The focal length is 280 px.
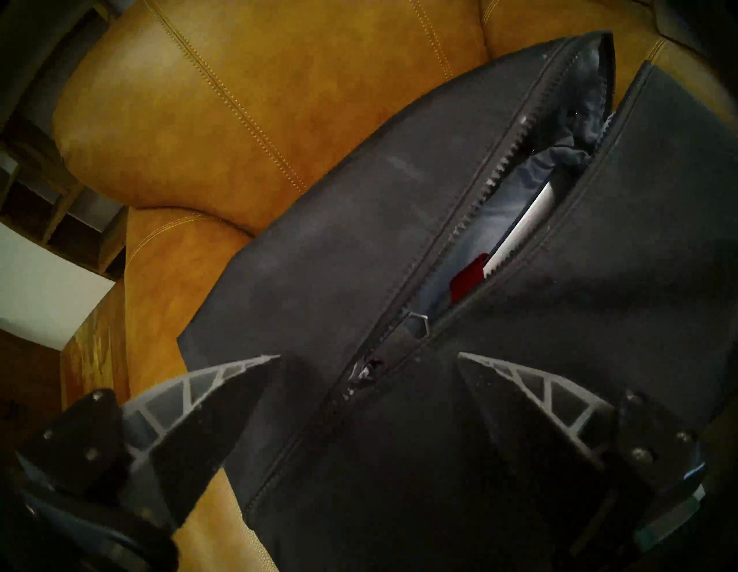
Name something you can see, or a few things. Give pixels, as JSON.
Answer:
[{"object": "zipper", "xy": [491, 176]}]

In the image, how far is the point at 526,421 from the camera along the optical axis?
70 millimetres

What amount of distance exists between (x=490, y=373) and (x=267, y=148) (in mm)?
391

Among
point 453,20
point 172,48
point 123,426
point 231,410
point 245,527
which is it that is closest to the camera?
point 123,426

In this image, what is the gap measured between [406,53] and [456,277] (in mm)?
344

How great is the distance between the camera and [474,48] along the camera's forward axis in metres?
0.388

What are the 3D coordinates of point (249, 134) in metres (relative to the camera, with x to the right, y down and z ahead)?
(-0.156, -0.198, 0.348)

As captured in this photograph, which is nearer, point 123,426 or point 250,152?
point 123,426

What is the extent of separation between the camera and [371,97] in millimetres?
368

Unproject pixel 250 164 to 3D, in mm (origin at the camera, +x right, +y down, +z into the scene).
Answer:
(-161, -166, 371)

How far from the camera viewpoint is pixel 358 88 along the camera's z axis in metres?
0.357

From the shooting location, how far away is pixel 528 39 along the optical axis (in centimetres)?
35.0

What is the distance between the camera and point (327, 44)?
0.318 meters

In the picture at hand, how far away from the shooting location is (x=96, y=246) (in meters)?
1.148

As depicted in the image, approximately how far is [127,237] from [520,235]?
0.611 meters

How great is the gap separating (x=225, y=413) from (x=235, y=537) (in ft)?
0.728

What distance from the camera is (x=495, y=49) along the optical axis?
1.333ft

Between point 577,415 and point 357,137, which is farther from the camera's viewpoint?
point 357,137
